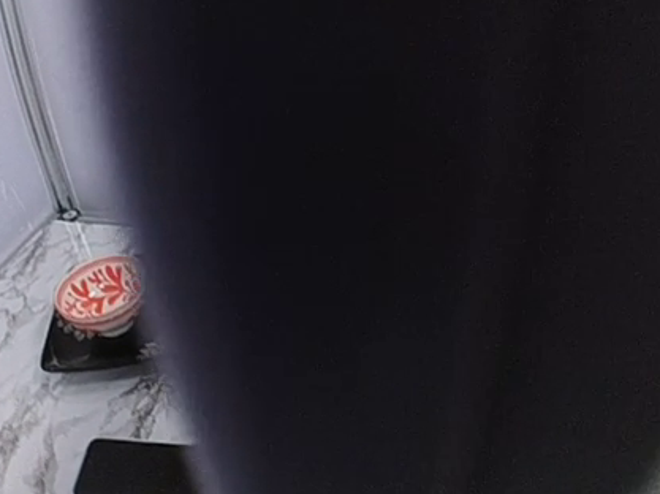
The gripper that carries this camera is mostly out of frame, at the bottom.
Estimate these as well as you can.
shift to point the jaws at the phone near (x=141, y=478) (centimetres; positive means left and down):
[+18.7, +29.8]
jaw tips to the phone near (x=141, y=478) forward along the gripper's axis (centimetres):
20.1
